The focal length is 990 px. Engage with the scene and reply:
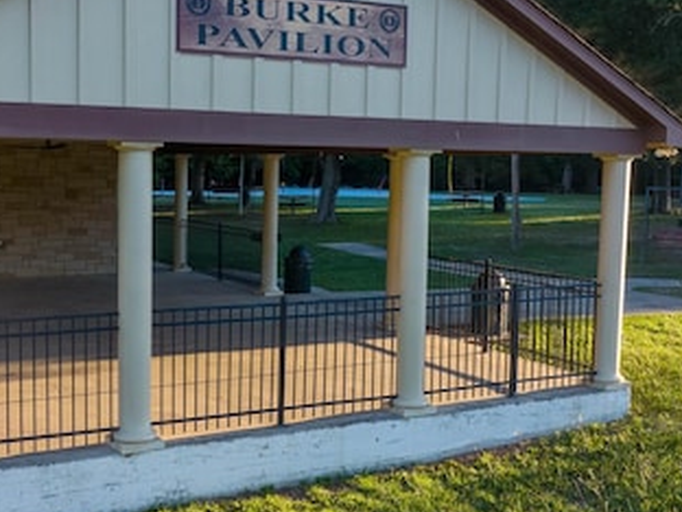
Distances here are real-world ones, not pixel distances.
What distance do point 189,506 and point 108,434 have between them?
852 millimetres

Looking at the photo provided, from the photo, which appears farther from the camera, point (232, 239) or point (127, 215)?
point (232, 239)

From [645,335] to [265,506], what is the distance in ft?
25.1

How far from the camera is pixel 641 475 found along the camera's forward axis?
28.3ft

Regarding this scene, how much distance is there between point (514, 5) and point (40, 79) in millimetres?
4173

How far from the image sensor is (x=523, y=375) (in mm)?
10239

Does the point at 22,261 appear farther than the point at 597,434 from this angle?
Yes

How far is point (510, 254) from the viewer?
82.2 ft

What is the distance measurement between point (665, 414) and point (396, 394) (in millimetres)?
3082

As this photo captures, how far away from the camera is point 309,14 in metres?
7.93

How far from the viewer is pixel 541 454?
29.4ft

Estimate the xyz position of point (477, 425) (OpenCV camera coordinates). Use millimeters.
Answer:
(1214, 1519, 8975)

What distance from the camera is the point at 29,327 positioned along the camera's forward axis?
38.1 ft

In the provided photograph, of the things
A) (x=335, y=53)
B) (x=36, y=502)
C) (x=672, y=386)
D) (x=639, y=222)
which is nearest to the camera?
(x=36, y=502)

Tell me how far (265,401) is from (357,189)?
60374mm

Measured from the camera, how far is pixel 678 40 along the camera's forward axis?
25.7 m

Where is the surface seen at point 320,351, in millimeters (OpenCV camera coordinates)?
(-242, 1070, 11118)

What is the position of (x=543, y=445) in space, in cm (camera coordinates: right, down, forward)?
(183, 172, 917)

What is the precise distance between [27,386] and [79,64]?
3534mm

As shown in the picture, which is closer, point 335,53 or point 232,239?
point 335,53

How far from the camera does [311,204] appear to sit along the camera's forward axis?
151 feet

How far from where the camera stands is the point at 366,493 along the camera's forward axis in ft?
26.0

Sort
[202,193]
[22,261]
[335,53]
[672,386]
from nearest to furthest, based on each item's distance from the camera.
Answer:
[335,53] → [672,386] → [22,261] → [202,193]
